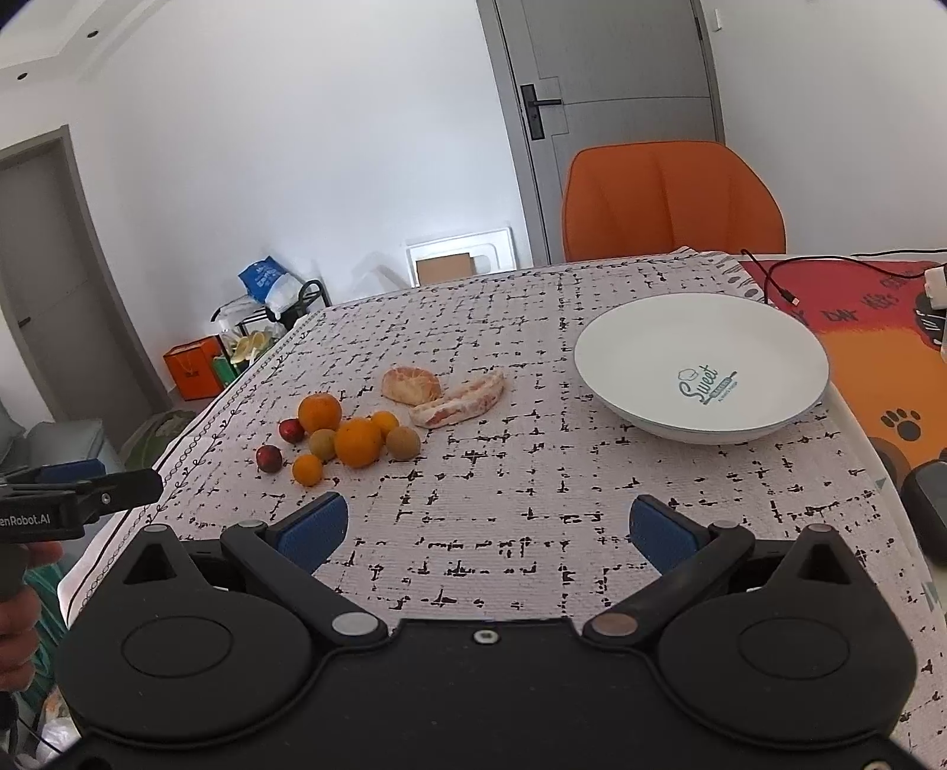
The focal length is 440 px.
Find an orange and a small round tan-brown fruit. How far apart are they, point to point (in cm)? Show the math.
Orange: at (360, 442), depth ≈ 32.3 cm
Small round tan-brown fruit: at (402, 442), depth ≈ 32.6 cm
Difference in the image plane ≈ 3.3 cm
Depth difference = 32.6 - 32.3 = 0.3 cm
Straight-line distance = √(difference in the image plane² + depth difference²) = √(3.3² + 0.3²) = 3.3 cm
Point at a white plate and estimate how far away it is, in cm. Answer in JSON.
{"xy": [688, 367], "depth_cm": 34.4}
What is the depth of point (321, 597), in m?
0.06
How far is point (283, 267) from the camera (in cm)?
197.1
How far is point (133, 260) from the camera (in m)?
1.99
